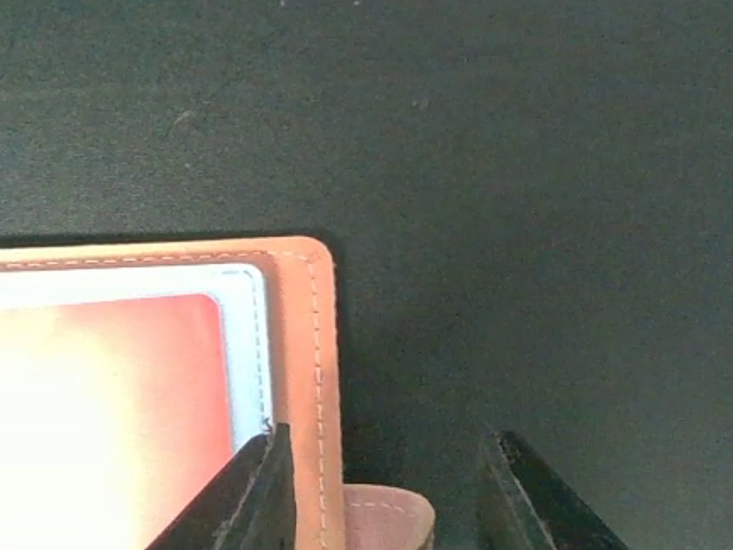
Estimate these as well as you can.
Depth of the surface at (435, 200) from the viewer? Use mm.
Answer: About 113 mm.
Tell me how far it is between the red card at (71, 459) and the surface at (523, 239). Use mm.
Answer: About 81 mm.
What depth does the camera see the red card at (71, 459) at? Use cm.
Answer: About 10.2 cm.
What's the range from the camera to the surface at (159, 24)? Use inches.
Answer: About 4.3 in.
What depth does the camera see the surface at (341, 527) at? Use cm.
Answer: About 10.7 cm.
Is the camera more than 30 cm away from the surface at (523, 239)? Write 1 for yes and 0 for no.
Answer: 0
